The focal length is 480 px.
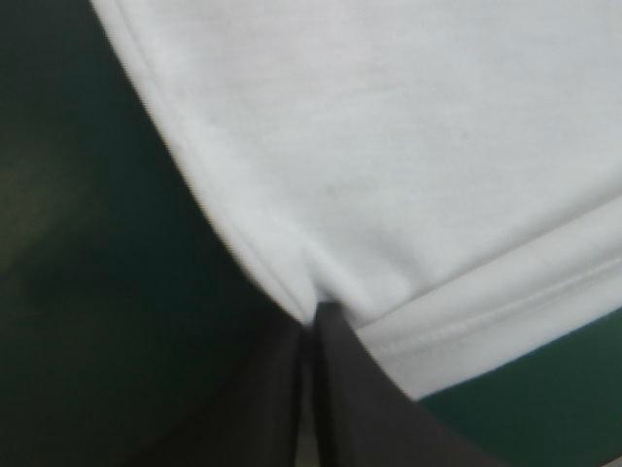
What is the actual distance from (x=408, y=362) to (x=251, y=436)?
0.07 meters

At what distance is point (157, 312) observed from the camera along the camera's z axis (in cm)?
10.8

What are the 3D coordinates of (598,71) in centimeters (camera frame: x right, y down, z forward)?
(6.8, -3.2, 11.4)

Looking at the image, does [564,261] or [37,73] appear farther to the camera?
[564,261]

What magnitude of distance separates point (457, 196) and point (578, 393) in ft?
0.24

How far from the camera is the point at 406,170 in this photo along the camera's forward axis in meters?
0.11

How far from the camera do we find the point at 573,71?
11.3 centimetres

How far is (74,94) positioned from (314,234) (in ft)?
0.19

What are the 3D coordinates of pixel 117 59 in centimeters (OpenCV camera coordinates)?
(-3.6, -2.9, 9.2)

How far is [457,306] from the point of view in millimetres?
120

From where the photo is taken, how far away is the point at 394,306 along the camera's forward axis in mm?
118

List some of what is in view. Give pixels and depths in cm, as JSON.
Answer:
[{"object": "T-shirt", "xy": [408, 174], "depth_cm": 11.2}]

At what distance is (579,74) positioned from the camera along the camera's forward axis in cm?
11.4

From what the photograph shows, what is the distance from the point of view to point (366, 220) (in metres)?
0.11

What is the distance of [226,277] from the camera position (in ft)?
0.36

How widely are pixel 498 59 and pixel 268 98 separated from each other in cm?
5.3
